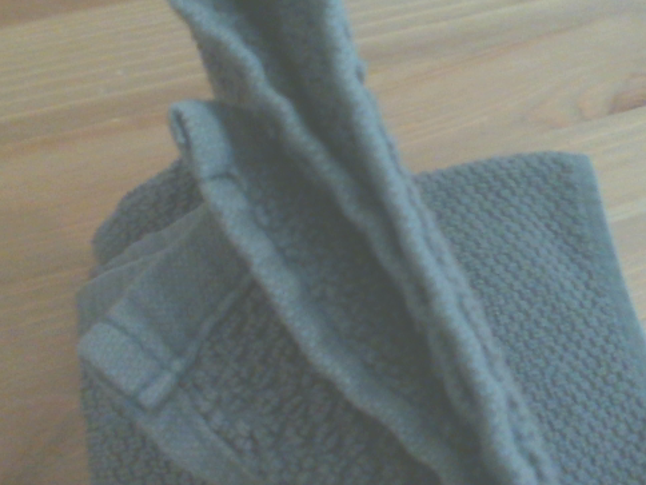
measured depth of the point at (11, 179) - 31 centimeters
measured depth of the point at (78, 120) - 32 centimeters
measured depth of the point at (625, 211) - 34 centimeters
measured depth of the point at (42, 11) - 33 centimeters
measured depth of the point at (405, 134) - 34 centimeters
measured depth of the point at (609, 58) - 36 centimeters
